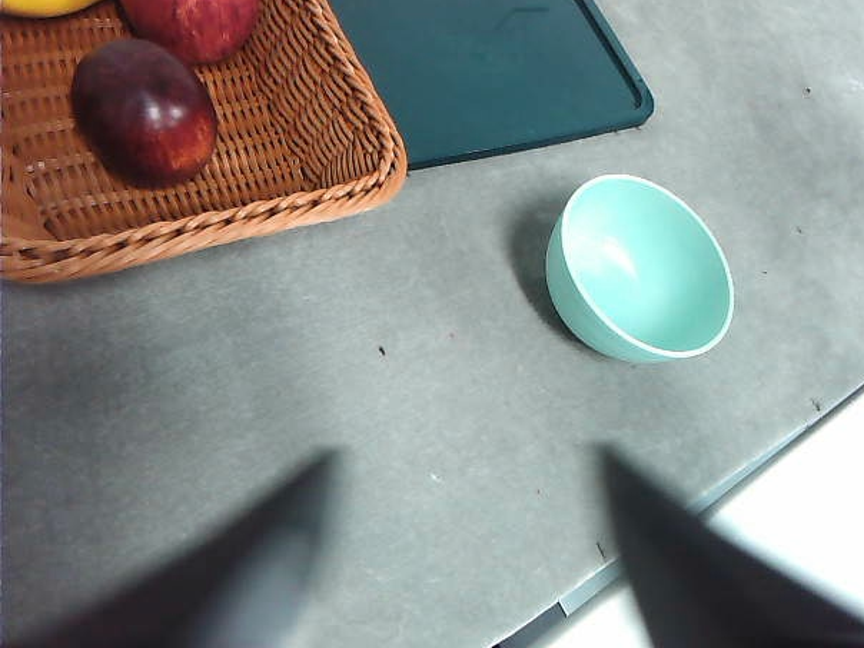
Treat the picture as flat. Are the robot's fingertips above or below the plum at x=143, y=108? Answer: Below.
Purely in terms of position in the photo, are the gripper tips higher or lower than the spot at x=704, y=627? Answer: Higher.
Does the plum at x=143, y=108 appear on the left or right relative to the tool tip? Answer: Left.
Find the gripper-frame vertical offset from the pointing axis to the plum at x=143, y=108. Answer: Up by 52 mm.
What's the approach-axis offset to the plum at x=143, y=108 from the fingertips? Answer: Around 188 mm.
